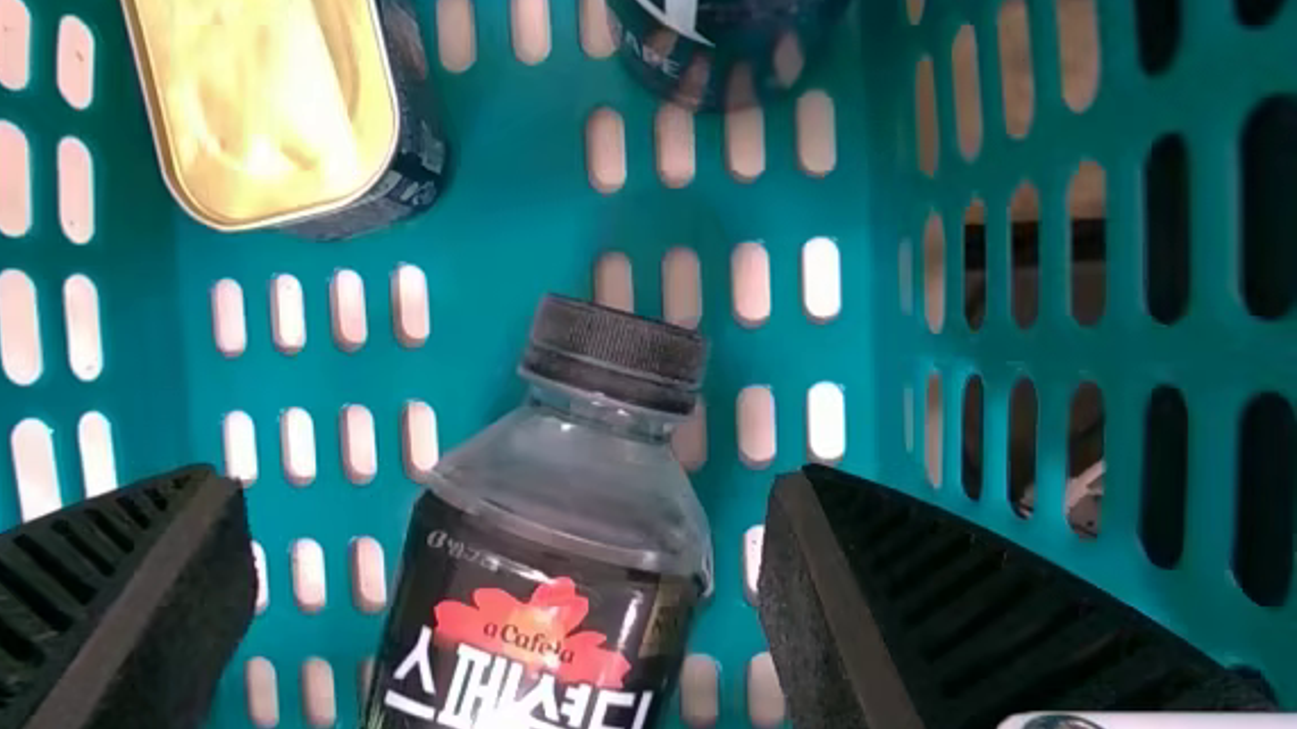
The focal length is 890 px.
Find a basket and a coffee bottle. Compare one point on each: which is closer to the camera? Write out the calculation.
Basket: pixel (503, 153), depth: about 23.7 cm
Coffee bottle: pixel (537, 650), depth: about 17.4 cm
Compare the depths: 17.4 < 23.7
Answer: coffee bottle
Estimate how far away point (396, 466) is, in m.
0.249
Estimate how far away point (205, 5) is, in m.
0.191
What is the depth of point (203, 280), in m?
0.249
